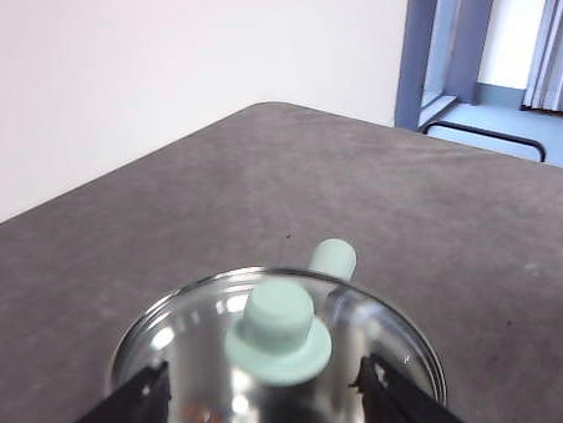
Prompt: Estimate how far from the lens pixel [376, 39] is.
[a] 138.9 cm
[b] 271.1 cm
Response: [a]

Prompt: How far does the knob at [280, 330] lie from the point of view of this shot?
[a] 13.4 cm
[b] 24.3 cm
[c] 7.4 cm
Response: [b]

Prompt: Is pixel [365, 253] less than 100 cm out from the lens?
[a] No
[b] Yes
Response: [b]

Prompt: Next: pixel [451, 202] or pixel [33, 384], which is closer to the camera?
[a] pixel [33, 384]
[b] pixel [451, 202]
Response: [a]

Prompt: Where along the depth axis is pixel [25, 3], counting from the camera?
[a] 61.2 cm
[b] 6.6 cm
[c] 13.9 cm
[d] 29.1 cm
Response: [a]

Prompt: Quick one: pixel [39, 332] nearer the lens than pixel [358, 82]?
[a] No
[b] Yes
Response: [b]

